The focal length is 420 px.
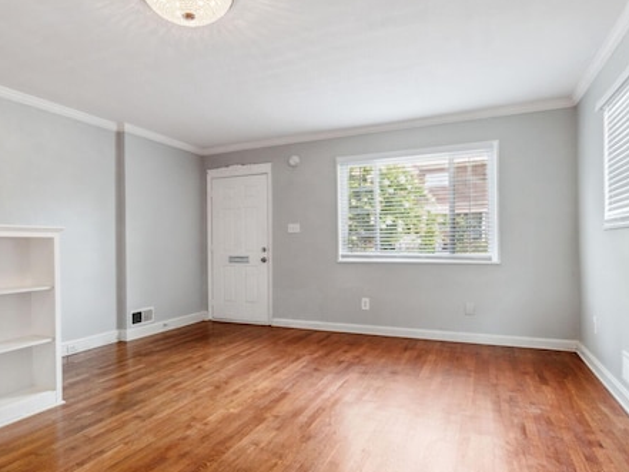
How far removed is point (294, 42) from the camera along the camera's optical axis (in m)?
2.90

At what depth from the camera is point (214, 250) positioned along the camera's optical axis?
5848mm

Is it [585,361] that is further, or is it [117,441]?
[585,361]

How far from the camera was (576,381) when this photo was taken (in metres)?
3.40

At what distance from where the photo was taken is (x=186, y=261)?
5548 mm

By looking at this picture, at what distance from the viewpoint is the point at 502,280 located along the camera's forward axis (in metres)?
4.56

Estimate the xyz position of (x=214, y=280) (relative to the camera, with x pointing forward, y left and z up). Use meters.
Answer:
(5.84, 1.44, -0.63)

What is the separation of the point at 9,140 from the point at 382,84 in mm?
3311

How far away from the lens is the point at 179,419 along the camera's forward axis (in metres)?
2.46

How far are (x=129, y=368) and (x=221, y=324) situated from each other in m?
2.14

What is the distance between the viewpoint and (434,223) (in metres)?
4.86

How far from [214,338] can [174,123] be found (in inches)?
97.2

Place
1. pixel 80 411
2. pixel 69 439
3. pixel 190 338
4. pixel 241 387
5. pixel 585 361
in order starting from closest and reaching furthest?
pixel 69 439, pixel 80 411, pixel 241 387, pixel 585 361, pixel 190 338

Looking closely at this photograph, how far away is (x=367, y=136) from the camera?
5132 mm

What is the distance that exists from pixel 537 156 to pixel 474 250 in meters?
1.08

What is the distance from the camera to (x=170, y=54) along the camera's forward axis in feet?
9.80

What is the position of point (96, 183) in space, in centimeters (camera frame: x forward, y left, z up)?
(436, 236, 57)

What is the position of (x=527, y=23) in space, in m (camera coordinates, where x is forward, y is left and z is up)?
(2.86, -1.29, 1.31)

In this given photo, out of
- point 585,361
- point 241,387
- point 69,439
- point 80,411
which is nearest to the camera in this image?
point 69,439

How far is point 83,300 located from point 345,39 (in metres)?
3.47

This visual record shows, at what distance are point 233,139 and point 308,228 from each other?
4.94 feet

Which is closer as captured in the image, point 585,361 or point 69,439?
point 69,439

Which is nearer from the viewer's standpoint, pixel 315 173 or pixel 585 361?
pixel 585 361
